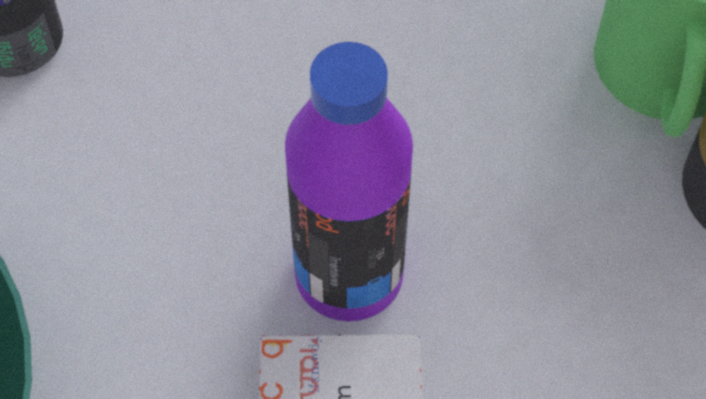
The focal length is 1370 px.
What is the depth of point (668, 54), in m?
0.669
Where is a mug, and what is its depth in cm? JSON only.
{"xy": [655, 58], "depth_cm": 67.6}
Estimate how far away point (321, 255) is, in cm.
60.5
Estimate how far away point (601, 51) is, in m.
0.717
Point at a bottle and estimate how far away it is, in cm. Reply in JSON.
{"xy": [349, 186], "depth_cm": 55.1}
